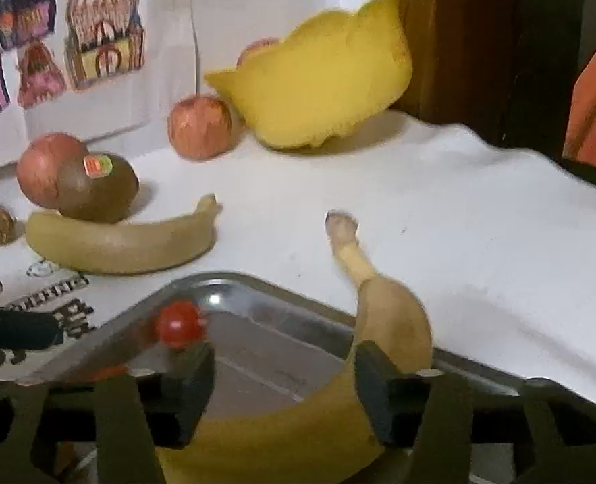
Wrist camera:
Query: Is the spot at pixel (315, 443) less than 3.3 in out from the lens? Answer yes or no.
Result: No
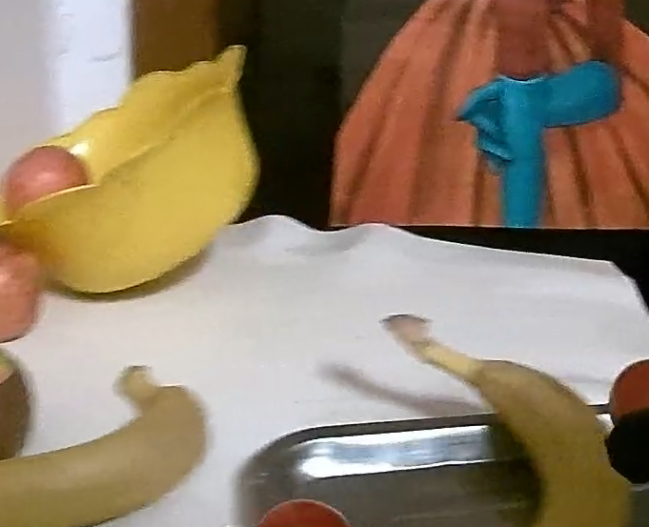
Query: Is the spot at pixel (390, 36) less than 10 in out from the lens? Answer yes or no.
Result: No
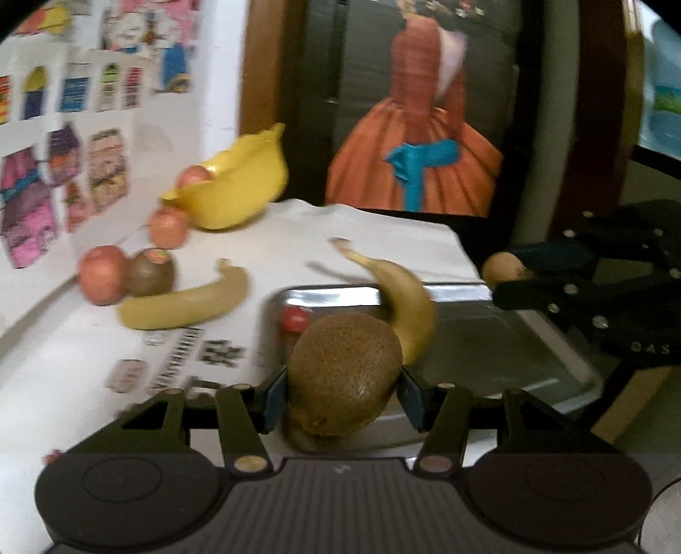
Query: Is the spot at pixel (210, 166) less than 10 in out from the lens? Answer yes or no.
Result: No
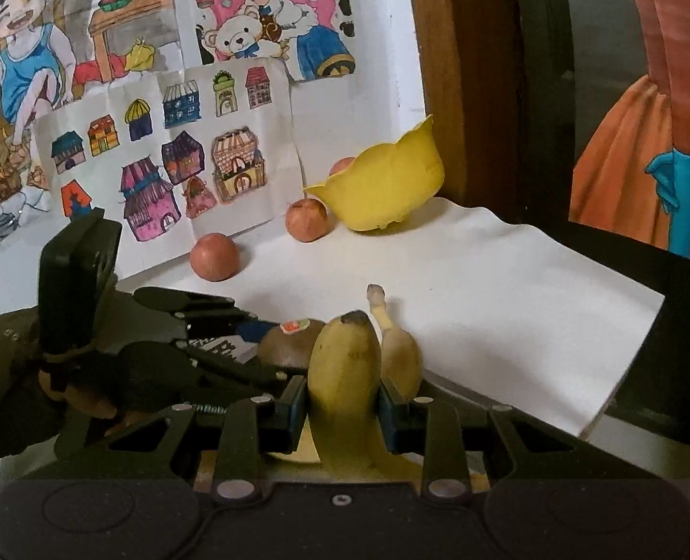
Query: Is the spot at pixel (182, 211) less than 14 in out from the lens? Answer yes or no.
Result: No
